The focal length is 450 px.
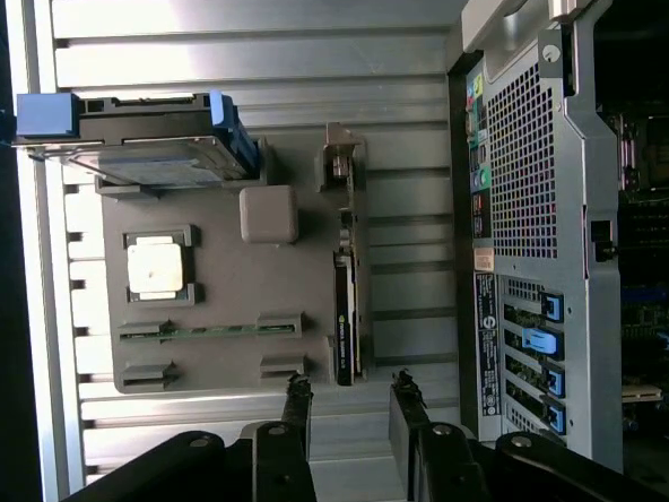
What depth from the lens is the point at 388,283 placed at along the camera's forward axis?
0.378 metres

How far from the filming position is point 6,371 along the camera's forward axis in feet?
3.780

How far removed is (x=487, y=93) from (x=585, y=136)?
0.123 metres

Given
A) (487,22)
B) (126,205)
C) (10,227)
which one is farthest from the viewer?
(10,227)

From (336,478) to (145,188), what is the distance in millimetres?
286

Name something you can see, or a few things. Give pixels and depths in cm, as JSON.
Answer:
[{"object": "gpu", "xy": [346, 290], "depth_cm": 29.5}]

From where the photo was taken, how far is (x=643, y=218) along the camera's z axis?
0.365 m

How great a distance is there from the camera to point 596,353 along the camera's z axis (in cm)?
21.3

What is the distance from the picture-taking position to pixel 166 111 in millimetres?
217

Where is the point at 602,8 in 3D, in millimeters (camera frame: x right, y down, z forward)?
(136, -123, 227)

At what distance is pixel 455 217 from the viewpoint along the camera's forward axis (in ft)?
1.192

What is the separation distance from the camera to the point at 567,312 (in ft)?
0.751

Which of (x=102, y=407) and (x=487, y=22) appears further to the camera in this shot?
(x=102, y=407)

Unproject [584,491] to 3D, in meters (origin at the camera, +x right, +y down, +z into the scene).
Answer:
(0.046, 0.045, 0.081)

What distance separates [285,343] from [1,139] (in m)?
0.236

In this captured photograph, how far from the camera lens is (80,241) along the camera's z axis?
0.368m

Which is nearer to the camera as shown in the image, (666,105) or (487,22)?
(487,22)

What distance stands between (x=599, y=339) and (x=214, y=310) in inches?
10.79
